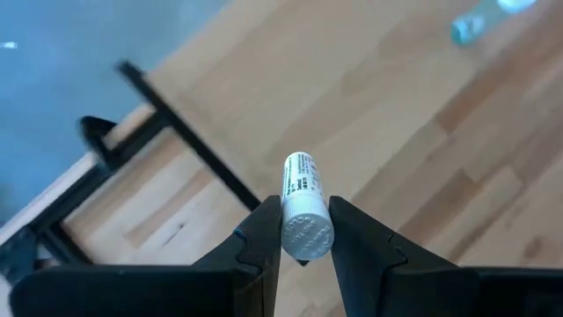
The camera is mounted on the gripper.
- Compare the spot at (148, 151) with the ribbed cap seen at (303, 202): which one is closer to the camera? Tell me briefly.
- Closer: the ribbed cap seen at (303, 202)
- Camera distance of the spot at (210, 242)? Tell me briefly.
- Depth: 38.4 centimeters.
- How far is the spot at (336, 177) from me, looking through this camera? Tell me briefly.
- Roughly 24.2 centimeters from the viewpoint.
- What distance is the spot at (127, 33) from the camera at? Tell me briefly.
- 116.1 centimeters or so.
- Compared to the spot at (491, 260), how much farther from the lens is the spot at (34, 99)? Tell me briefly.
- 74.2 centimeters, approximately.
- Please tell me the depth of the spot at (91, 180) as seen from the camera. Tell me briefly.
- About 36.3 centimeters.
